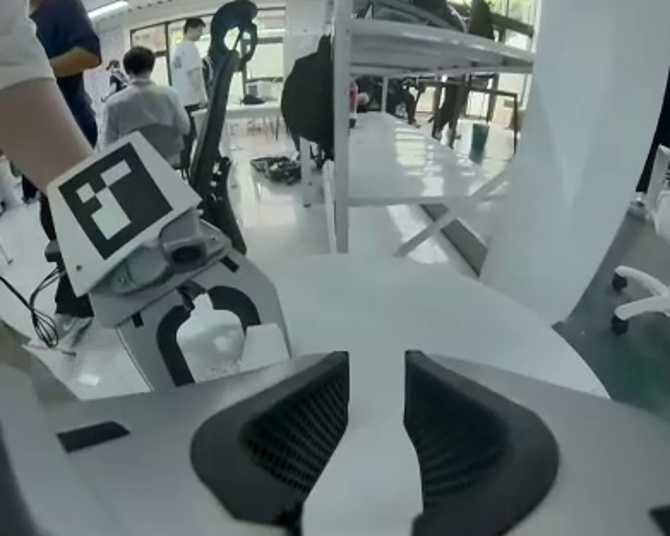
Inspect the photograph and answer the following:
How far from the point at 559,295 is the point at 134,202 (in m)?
0.867

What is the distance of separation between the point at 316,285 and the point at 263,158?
2613 mm

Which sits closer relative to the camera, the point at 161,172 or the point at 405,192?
the point at 161,172

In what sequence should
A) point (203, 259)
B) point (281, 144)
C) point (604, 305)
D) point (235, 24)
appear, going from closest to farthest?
point (203, 259) < point (235, 24) < point (604, 305) < point (281, 144)

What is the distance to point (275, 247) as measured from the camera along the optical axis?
1574mm

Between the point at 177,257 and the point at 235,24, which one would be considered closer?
the point at 177,257

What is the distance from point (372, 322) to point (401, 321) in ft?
0.109

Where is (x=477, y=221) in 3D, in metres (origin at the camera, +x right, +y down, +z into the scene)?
(0.686, -0.211, 1.120)

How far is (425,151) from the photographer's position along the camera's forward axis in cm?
104.1

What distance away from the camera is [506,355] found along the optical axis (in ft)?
0.774

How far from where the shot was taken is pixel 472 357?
24.3 cm

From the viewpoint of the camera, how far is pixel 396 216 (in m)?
1.591

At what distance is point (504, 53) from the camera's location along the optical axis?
407mm

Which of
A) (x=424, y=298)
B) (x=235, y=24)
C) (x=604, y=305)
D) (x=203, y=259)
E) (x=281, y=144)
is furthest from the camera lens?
(x=281, y=144)

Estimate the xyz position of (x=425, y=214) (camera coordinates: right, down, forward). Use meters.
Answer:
(0.589, -0.339, 1.589)

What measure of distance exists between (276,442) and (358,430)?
0.158 meters

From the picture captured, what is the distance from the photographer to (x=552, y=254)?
479 mm

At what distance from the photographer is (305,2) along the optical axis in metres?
2.934

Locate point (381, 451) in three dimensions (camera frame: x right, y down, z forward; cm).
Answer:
(3.3, 15.0, 19.2)

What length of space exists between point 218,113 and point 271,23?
15.307ft

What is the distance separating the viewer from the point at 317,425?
3.77 inches

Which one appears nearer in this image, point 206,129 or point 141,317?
point 141,317

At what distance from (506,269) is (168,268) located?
0.750m
